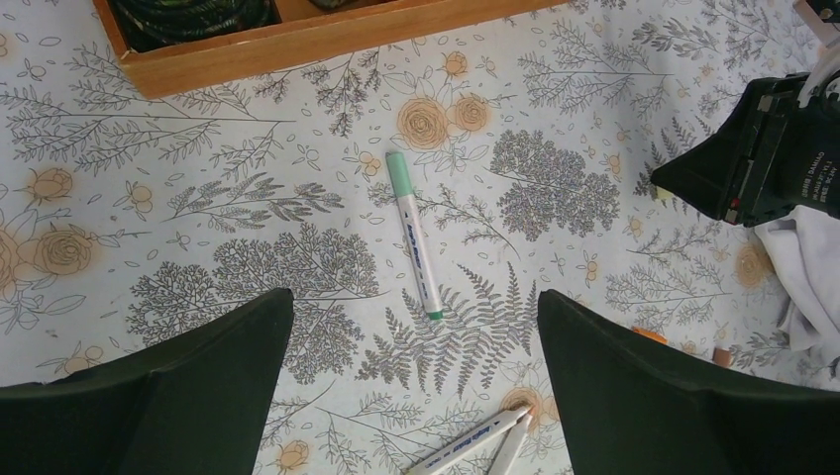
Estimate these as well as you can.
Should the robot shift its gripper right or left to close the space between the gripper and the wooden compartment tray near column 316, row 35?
left
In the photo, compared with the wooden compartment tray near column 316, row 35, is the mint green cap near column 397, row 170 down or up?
down
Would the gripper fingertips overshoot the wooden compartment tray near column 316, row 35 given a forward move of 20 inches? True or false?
true
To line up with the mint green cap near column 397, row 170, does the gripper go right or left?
left
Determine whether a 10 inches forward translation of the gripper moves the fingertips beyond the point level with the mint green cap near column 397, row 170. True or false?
true
